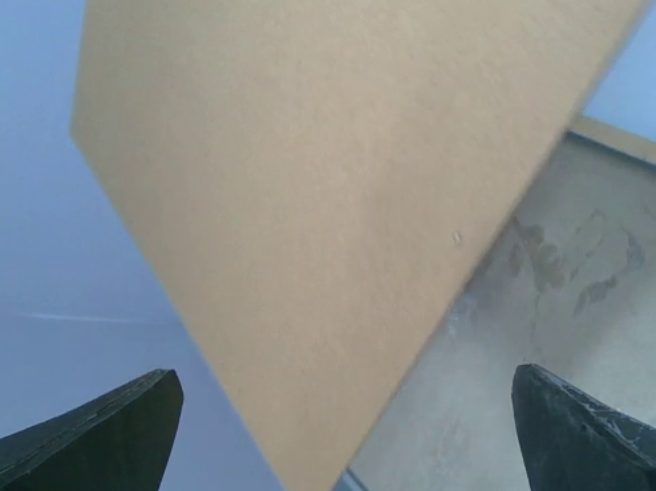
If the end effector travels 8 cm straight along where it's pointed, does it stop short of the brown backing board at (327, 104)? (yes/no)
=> Yes.
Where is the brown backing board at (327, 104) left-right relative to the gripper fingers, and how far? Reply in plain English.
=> The left/right displacement of the brown backing board at (327, 104) relative to the tool tip is 1.5 cm left.
